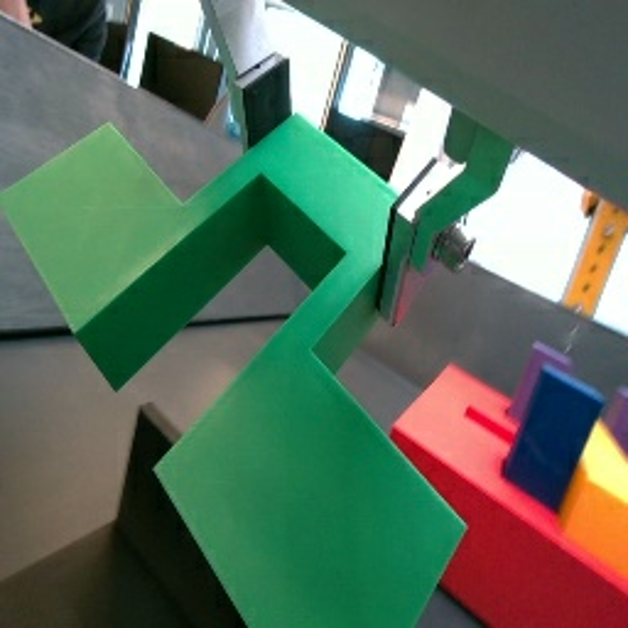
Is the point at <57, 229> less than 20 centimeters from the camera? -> yep
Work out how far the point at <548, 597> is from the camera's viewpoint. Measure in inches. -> about 7.6 inches
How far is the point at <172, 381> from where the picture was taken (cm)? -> about 28.8 centimeters
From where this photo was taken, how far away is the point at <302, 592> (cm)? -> about 7.8 centimeters
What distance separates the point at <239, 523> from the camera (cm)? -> about 8.3 centimeters
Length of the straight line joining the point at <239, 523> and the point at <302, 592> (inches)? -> about 0.7 inches
